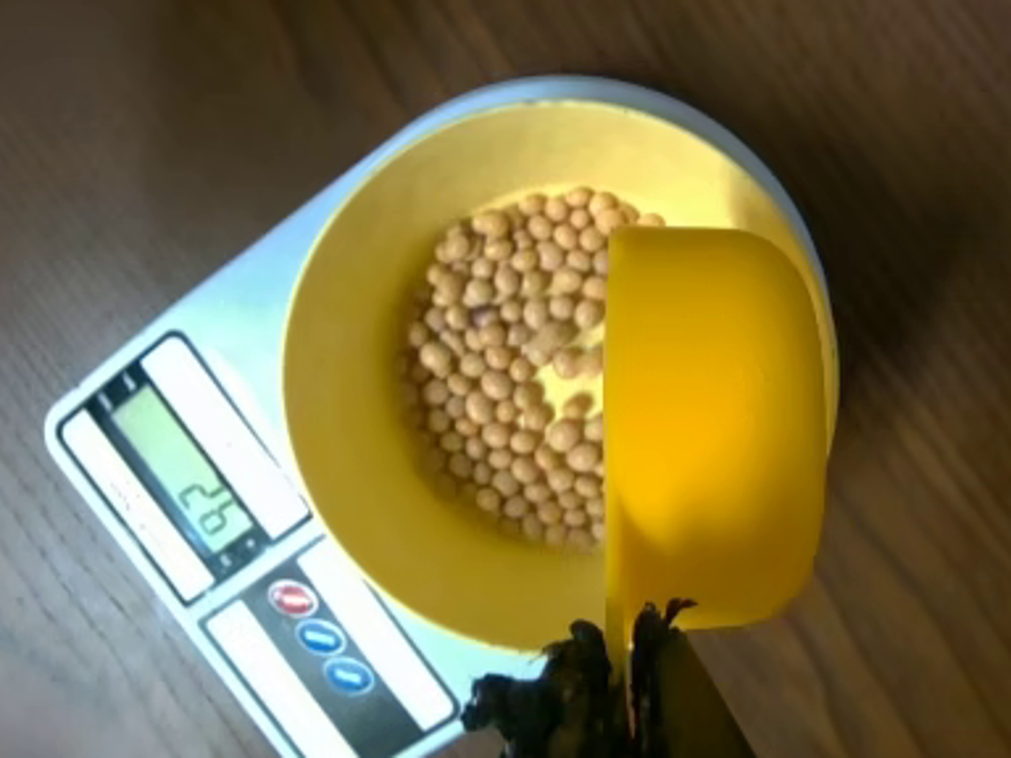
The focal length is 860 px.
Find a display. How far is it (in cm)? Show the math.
Location: (190, 480)
Edge pixels: (128, 400), (232, 539)
Size in pixels = √((232 - 128)² + (539 - 400)²) = 174 px
Physical size ≈ 5.1 cm
Distance from the camera = focal length × physical size / size in pixels = 860 × 5.1 / 174 = 25.2 cm
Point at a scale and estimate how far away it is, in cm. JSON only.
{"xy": [348, 677], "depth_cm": 25.8}
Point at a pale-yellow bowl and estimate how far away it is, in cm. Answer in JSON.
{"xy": [493, 585], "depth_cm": 20.6}
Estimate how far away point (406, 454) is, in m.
0.22
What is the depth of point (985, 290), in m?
0.26
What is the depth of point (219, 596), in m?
0.26
